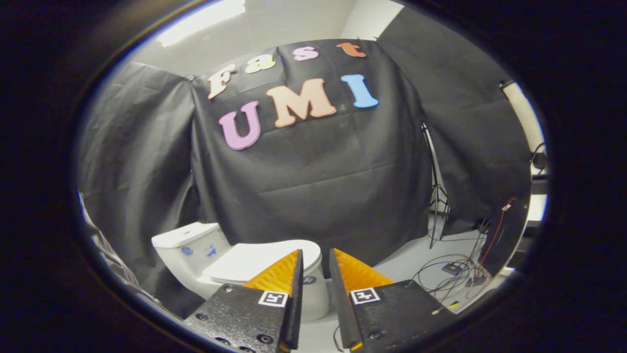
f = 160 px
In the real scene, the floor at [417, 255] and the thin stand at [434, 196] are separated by 55.4 cm, point to point.
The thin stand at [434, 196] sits 101.5 cm from the camera.
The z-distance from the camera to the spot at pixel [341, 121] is 83.0 cm.
